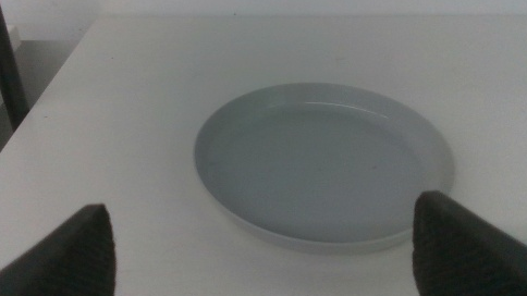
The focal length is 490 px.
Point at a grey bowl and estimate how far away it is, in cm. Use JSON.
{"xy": [321, 157], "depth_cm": 38.5}
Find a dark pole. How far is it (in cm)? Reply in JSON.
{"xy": [9, 69], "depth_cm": 41.5}
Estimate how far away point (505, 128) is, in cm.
41.8
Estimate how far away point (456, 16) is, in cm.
63.4
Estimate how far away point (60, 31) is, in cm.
65.6
